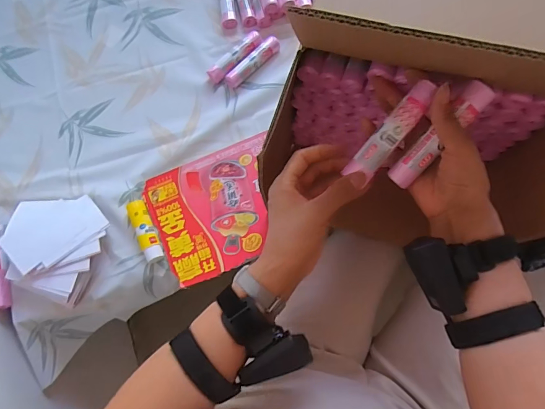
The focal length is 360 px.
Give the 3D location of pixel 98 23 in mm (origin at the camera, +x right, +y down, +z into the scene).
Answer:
(-349, -363, 733)

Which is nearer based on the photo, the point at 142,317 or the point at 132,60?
the point at 132,60

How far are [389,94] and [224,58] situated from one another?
0.381 m

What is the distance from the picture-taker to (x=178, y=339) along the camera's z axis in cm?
33.9

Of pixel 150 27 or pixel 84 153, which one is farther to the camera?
pixel 150 27

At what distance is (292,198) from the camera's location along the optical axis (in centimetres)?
36.5

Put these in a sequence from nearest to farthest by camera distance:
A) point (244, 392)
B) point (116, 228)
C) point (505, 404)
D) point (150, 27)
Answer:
point (505, 404)
point (244, 392)
point (116, 228)
point (150, 27)

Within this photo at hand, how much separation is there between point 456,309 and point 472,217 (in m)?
0.087

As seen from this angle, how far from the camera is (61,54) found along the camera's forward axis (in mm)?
717

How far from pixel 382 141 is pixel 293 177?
0.096 m

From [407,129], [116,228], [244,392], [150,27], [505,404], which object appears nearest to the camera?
[505,404]

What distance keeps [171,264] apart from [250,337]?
0.287 meters

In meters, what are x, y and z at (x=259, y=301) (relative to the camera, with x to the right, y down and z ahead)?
(-0.012, 0.091, 0.342)

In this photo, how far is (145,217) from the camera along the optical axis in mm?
595

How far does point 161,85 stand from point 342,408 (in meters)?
0.601

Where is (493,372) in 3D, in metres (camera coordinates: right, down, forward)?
(0.184, 0.140, 0.304)

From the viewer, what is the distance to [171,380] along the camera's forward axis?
0.322 meters

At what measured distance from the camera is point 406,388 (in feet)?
1.501

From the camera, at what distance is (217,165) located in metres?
0.637

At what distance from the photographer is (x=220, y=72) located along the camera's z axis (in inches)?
26.50

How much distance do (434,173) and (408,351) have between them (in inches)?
10.16

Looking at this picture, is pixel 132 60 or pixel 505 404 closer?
pixel 505 404

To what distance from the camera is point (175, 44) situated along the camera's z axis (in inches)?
28.09
